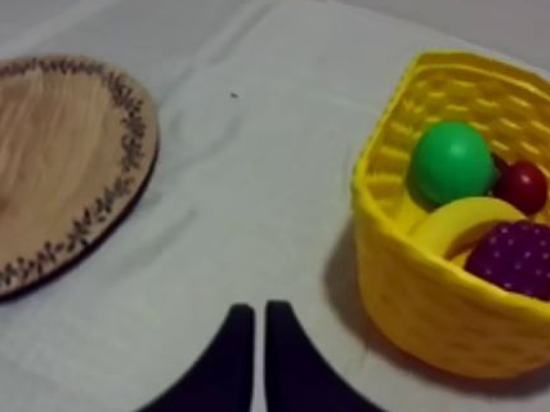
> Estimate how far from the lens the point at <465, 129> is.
~13.9 inches
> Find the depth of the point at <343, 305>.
~12.3 inches
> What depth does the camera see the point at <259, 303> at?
~12.3 inches
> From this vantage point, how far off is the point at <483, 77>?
~13.8 inches
